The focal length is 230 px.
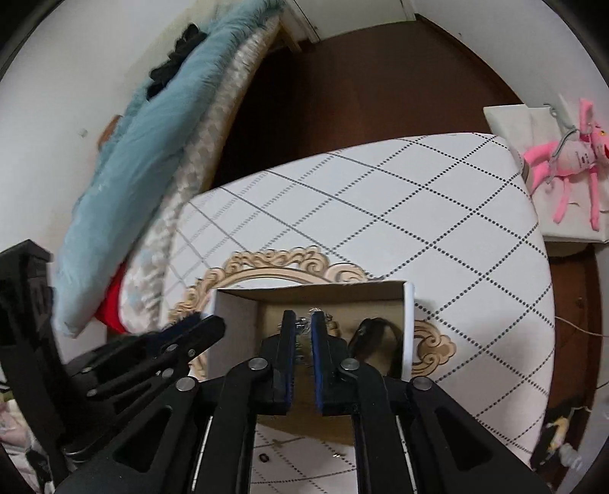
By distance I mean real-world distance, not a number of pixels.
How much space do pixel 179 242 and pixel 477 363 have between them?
470 millimetres

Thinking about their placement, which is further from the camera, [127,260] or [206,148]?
[206,148]

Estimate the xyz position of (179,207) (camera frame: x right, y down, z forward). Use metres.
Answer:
(-0.272, -0.112, 0.457)

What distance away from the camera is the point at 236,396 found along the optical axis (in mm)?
61

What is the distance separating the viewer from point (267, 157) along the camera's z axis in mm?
1030

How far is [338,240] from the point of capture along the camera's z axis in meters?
0.249

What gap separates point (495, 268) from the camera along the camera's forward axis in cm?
16.5

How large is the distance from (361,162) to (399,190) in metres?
0.064

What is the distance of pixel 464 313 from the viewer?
0.170 meters

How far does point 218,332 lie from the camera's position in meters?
0.137

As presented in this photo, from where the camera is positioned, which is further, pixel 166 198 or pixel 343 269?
pixel 166 198

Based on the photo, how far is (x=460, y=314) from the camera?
0.563 ft

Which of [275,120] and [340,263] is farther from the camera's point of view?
[275,120]

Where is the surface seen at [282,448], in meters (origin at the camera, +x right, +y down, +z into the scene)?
(-0.024, 0.217, 0.202)

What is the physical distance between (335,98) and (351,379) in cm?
123.5

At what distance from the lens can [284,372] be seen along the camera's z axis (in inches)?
3.06

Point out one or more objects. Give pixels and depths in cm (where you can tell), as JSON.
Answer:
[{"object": "box", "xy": [312, 291], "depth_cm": 18.8}, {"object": "dark band", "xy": [375, 334]}]

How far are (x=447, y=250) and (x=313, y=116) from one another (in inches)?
41.37
